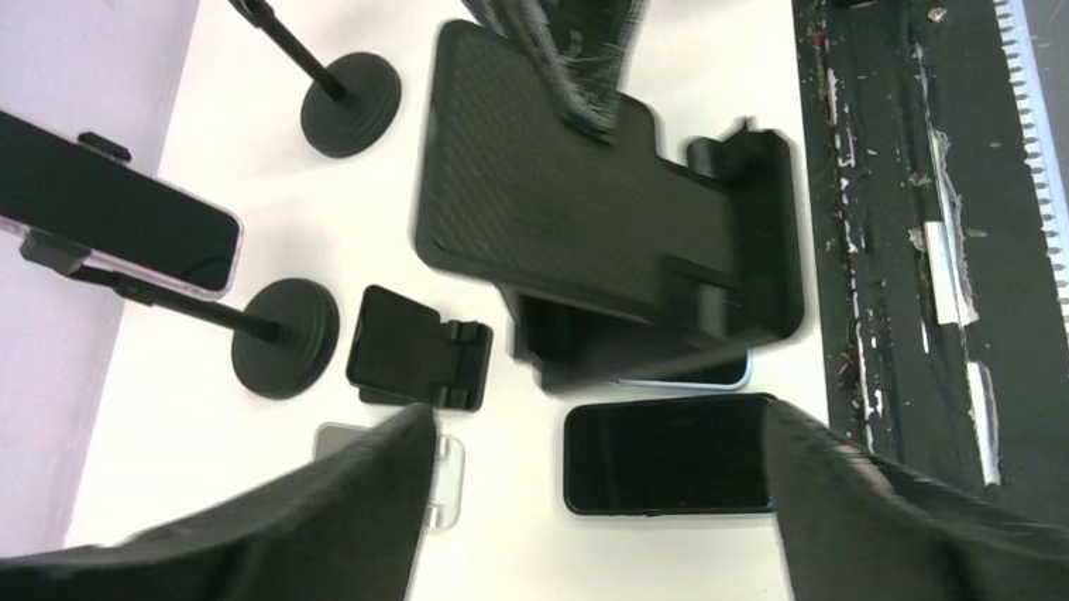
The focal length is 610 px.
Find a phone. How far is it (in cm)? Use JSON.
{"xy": [662, 454], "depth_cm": 40.3}
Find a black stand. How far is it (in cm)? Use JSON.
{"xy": [354, 95], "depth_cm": 59.1}
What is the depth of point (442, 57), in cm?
14.9
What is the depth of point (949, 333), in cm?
37.3
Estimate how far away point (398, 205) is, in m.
0.555
